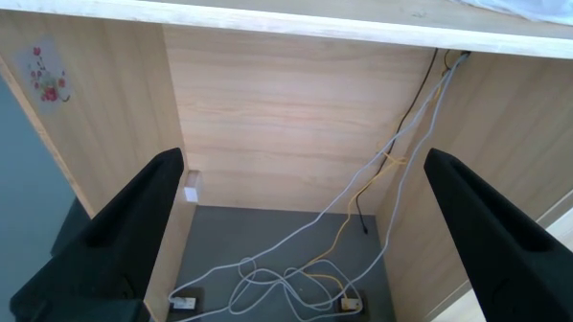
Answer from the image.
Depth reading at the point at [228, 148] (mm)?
about 1061 mm
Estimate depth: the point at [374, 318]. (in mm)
about 1049 mm
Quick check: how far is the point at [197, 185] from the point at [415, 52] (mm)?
about 775 mm
